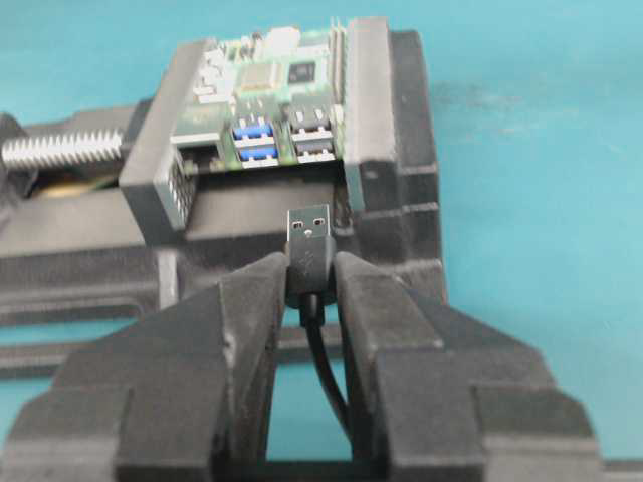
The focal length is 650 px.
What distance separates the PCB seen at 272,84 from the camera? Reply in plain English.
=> The camera is separated from the PCB seen at 272,84 by 25.0 centimetres.
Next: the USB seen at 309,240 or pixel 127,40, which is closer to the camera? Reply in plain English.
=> Weighing the USB seen at 309,240 against pixel 127,40 for camera distance, the nearer is the USB seen at 309,240.
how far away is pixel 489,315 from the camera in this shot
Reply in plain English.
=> The distance from the camera to pixel 489,315 is 22.4 centimetres.
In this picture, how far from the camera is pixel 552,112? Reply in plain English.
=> The z-distance from the camera to pixel 552,112 is 30.7 centimetres.
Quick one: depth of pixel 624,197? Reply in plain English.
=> The camera is separated from pixel 624,197 by 25.7 centimetres.
